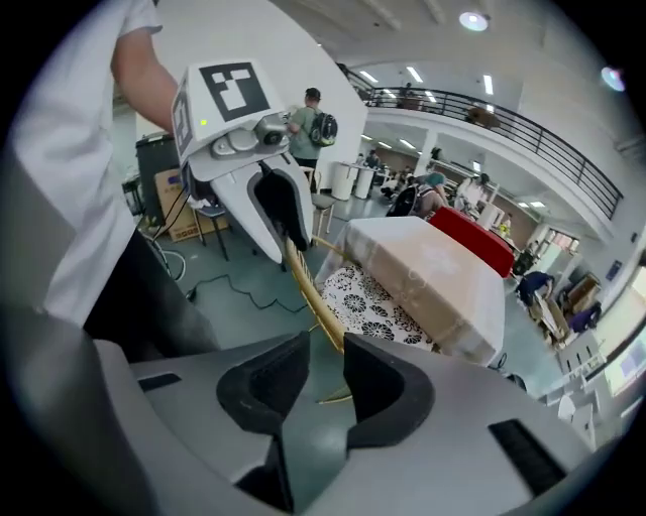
Need depth of the point at [433, 258] from the camera. I need it in m. A rough figure will do. Answer: 0.5 m
Determine the distance from the point at [324, 206] to the point at [371, 119]. I need it in m. A rough figure will do. Answer: 5.0 m
Kindly provide the distance between the point at [361, 349] and the point at [418, 161]. I need it in m. A rough figure will do. Answer: 5.2 m
